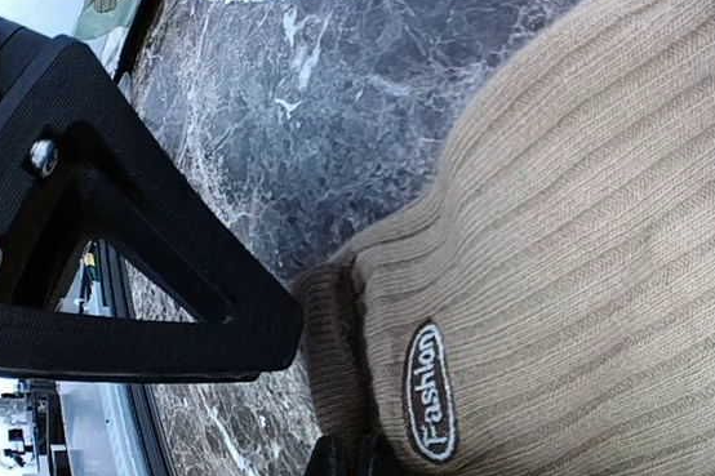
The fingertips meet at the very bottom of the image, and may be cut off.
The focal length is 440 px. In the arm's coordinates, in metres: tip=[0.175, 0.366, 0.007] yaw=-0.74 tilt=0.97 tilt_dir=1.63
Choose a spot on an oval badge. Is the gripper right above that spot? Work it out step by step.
Oval badge: at (427, 395)
Going straight down, the gripper lands at: (352, 455)
Gap right in the picture ≈ 0.021 m
Gap up in the picture ≈ 0.018 m
Picture right, in the arm's axes = (cos(yaw), sin(yaw)) = (cos(-0.74), sin(-0.74)) = (0.738, -0.674)
Picture up, in the arm's axes = (-sin(yaw), cos(yaw)) = (0.674, 0.738)
Move = gap right × picture right + gap up × picture up = 0.021 × (0.738, -0.674) + 0.018 × (0.674, 0.738) = (0.028, -0.001) m
New position = tip + move = (0.175, 0.366) + (0.028, -0.001) = (0.203, 0.365) m
Distance to move = √(0.028² + (-0.001)²) = 0.028 m
Lined up (within 0.02 m)? 0.028 ≥ 0.02, so no
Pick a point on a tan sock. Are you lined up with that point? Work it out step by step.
Tan sock: at (564, 341)
Going straight down, the gripper lands at: (352, 455)
Gap right in the picture ≈ 0.049 m
Gap up in the picture ≈ 0.029 m
Picture right, in the arm's axes = (cos(yaw), sin(yaw)) = (cos(-0.74), sin(-0.74)) = (0.738, -0.674)
Picture up, in the arm's axes = (-sin(yaw), cos(yaw)) = (0.674, 0.738)
Move = gap right × picture right + gap up × picture up = 0.049 × (0.738, -0.674) + 0.029 × (0.674, 0.738) = (0.056, -0.012) m
New position = tip + move = (0.175, 0.366) + (0.056, -0.012) = (0.231, 0.354) m
Distance to move = √(0.056² + (-0.012)²) = 0.057 m
Lined up (within 0.02 m)? 0.057 ≥ 0.02, so no
